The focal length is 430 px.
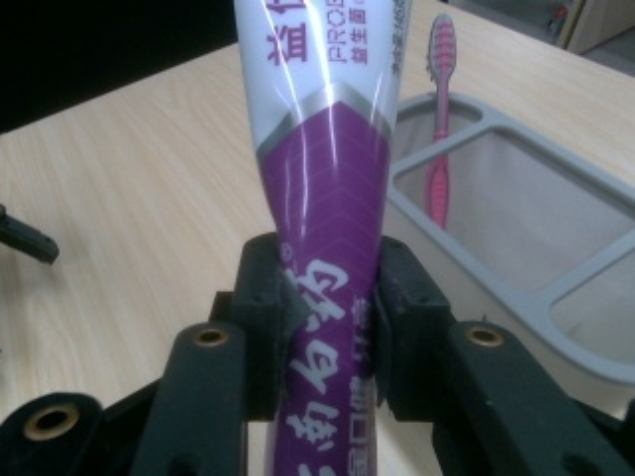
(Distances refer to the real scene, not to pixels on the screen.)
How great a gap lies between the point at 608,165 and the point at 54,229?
440 millimetres

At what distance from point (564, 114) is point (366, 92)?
1.252 ft

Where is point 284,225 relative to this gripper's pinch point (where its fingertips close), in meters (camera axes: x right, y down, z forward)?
(-0.006, -0.009, -0.029)

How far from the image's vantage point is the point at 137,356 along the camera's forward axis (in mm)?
261

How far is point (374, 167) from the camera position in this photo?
0.084 m

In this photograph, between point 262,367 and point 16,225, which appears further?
point 16,225

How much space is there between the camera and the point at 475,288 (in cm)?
15.6

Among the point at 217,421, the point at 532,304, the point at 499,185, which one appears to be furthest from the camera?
the point at 499,185

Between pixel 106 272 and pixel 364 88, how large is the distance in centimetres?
28.0

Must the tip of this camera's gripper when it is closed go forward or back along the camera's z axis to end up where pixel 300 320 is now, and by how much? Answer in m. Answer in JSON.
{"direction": "back", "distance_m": 0.031}

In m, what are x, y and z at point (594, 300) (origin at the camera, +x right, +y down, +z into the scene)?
(0.121, 0.027, 0.199)

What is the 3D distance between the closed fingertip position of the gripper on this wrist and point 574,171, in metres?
0.136

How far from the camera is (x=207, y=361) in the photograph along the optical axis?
6.2 cm

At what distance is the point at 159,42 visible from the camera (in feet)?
1.748

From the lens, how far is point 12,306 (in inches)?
11.33

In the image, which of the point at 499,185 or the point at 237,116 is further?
the point at 237,116

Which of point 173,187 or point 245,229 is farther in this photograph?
point 173,187

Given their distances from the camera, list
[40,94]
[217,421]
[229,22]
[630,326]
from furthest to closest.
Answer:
[229,22] → [40,94] → [630,326] → [217,421]

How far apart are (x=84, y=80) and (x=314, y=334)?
555mm

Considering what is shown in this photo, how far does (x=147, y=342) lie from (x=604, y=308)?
24.5cm

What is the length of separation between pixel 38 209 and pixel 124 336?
0.164m

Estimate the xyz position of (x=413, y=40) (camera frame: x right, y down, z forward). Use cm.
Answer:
(10.7, -22.1, 49.2)

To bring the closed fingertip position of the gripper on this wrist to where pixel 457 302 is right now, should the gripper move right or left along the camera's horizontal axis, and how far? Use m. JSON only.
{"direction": "right", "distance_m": 0.054}

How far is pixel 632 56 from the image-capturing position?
159.5 centimetres

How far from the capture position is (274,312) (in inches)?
2.82

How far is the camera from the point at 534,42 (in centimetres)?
47.6

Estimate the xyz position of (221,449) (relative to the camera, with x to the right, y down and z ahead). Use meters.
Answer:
(-0.011, 0.024, 0.048)
